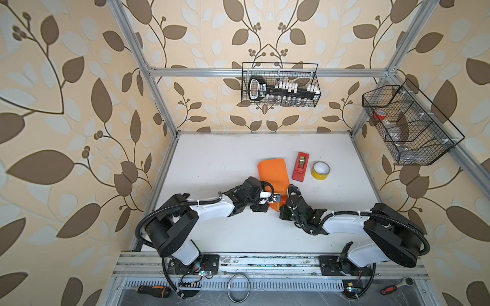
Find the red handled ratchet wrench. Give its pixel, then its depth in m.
(408, 282), 0.706 m
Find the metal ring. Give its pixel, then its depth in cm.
(234, 275), 69.1 cm
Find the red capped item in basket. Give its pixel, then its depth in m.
(379, 114), 0.891 m
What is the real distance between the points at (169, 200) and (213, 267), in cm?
42.8
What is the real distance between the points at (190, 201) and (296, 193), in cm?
46.7
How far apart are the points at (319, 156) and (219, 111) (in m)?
0.656
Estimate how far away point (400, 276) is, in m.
0.737
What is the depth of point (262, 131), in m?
1.260
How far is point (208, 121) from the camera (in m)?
1.192
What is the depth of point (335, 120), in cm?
117.7
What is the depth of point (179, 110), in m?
1.133
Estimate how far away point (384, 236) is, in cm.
44.2
